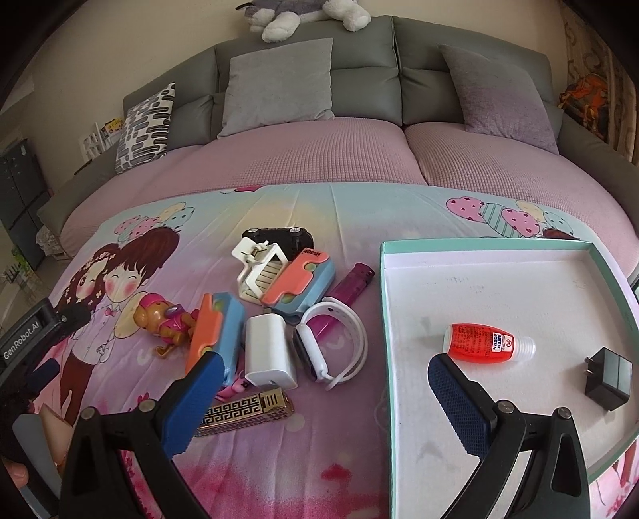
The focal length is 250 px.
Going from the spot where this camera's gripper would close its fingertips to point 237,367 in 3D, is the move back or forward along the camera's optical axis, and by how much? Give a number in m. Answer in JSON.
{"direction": "forward", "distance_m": 0.031}

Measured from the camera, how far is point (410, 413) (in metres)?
0.135

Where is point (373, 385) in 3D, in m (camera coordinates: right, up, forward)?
(0.033, -0.070, 0.154)

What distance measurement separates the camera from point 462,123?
0.611 metres

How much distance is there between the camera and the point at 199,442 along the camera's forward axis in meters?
0.134

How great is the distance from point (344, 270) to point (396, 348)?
8.9 centimetres

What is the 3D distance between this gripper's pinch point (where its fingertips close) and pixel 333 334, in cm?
5.6

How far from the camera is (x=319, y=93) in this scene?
61.0 centimetres

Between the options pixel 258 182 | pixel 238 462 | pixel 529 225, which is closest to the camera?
pixel 238 462

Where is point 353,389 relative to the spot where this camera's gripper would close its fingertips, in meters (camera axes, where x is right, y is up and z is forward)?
(0.019, -0.036, 0.025)

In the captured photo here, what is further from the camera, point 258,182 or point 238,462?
point 258,182

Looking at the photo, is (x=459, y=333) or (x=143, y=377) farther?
(x=143, y=377)

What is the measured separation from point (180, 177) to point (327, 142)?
37.2cm

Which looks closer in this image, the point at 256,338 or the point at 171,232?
the point at 256,338

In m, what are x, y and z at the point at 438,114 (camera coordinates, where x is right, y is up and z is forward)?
(0.395, 0.578, 0.633)

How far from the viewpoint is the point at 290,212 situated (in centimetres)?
29.5

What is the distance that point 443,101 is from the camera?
595 millimetres

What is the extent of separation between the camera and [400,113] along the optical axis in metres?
0.705

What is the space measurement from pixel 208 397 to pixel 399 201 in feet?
0.957

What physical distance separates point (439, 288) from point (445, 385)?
0.123 meters

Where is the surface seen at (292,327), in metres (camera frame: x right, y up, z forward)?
(-0.026, -0.036, 0.194)

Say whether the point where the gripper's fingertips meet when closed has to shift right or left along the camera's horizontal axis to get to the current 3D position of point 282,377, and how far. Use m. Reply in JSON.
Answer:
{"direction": "left", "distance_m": 0.027}

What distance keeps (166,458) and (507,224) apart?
14.16 inches

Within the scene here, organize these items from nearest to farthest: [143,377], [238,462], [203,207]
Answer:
1. [238,462]
2. [143,377]
3. [203,207]

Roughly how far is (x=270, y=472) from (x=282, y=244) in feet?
0.634

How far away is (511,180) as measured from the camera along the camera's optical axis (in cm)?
33.5

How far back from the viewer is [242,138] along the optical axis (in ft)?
1.988
